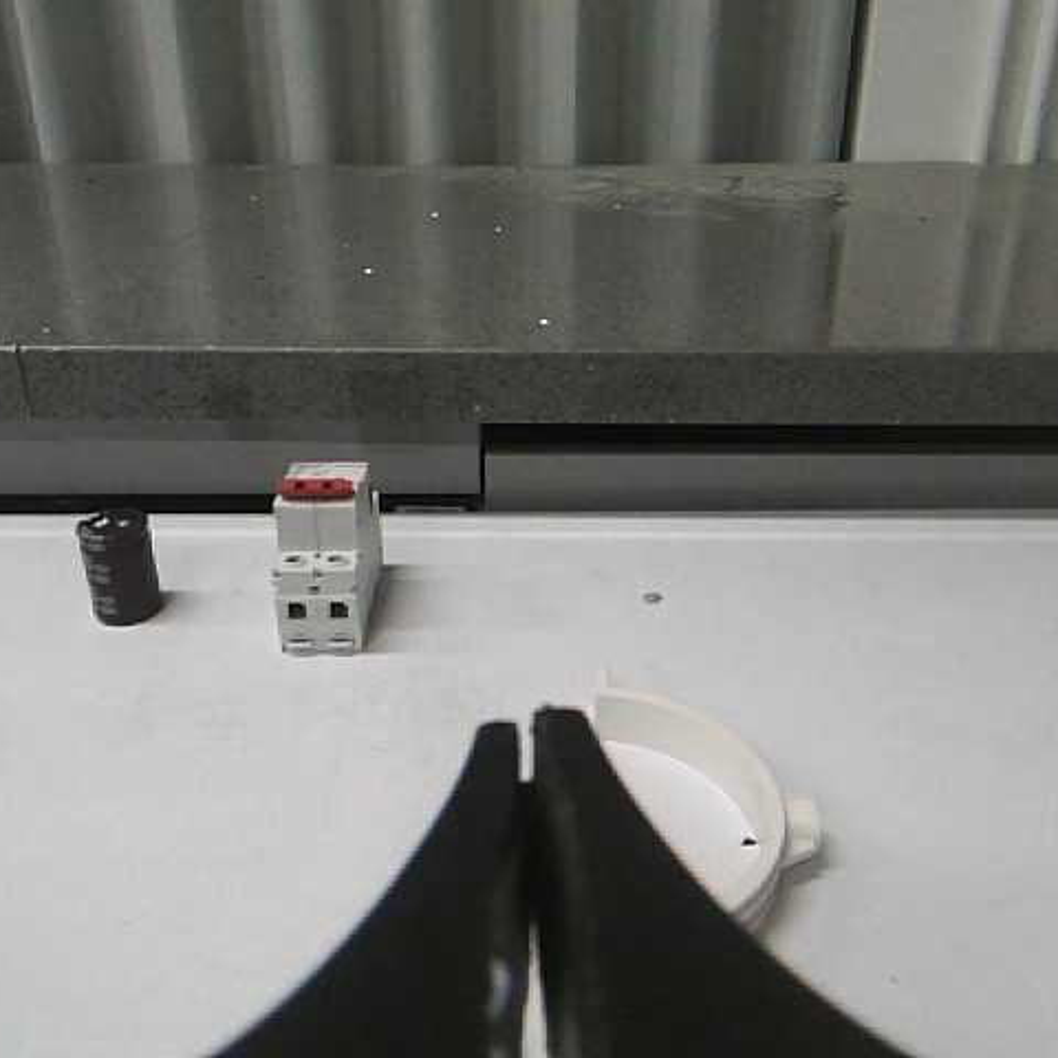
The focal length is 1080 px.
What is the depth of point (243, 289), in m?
0.638
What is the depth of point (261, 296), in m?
0.623
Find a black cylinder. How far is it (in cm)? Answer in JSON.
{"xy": [115, 541], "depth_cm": 47.6}
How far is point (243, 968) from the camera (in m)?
0.322
